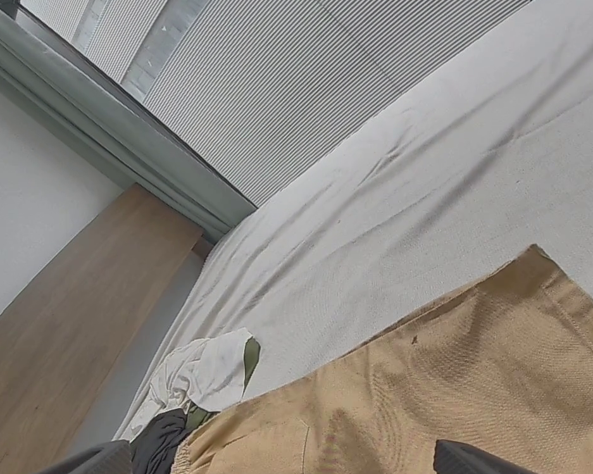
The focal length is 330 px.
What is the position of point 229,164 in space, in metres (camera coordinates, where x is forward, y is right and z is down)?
(1.409, -0.289, -0.320)

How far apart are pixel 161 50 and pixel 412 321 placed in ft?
4.576

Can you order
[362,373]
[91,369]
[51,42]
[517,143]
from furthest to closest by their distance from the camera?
[51,42] > [91,369] > [517,143] > [362,373]

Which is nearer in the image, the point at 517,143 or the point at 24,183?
the point at 517,143

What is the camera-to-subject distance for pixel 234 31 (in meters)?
1.114

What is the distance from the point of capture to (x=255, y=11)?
1060mm

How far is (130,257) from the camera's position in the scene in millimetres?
1163

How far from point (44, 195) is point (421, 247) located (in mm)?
1381

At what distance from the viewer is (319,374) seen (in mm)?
323

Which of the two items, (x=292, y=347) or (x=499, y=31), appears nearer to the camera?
(x=292, y=347)

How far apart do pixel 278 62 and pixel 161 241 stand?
0.837m

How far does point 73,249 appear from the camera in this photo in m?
1.026

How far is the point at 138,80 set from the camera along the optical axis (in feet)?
4.191

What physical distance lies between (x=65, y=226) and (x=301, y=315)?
1120 millimetres

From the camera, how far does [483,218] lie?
1.111 ft

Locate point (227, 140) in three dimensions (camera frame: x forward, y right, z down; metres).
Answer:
(1.354, -0.287, -0.409)

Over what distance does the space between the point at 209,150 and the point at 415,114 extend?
92.4 centimetres

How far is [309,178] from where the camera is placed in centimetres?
107.4

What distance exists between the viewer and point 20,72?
3.524 ft

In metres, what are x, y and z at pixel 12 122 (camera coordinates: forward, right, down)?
(1.144, -1.256, -0.557)

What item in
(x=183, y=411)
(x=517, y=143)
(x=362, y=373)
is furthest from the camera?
(x=183, y=411)

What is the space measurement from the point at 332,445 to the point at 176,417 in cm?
36.1

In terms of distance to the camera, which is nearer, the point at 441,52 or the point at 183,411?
the point at 183,411
